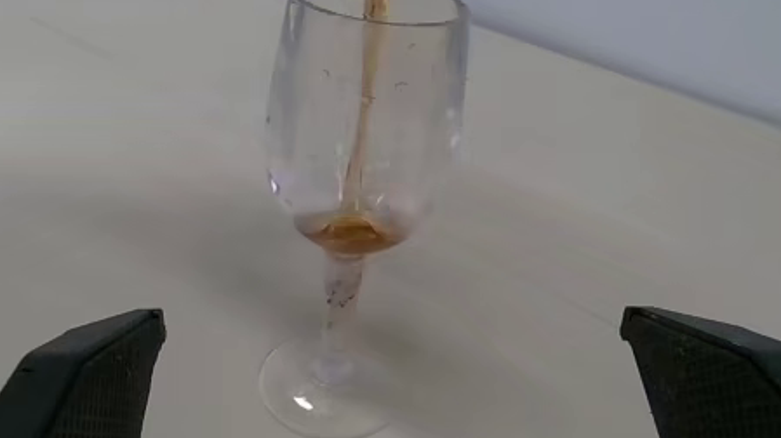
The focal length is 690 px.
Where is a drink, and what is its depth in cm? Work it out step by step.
Position in the image: (347, 235)
Edge pixels: (305, 234), (406, 234)
Size in pixels = 406 - 305 = 101 px
Physical size: about 3.7 cm
Depth = focal length * physical size / size in pixels = 690 * 3.7 / 101 = 25.3 cm
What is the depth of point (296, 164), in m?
0.238
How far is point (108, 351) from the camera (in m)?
0.080
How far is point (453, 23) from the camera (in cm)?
21.4
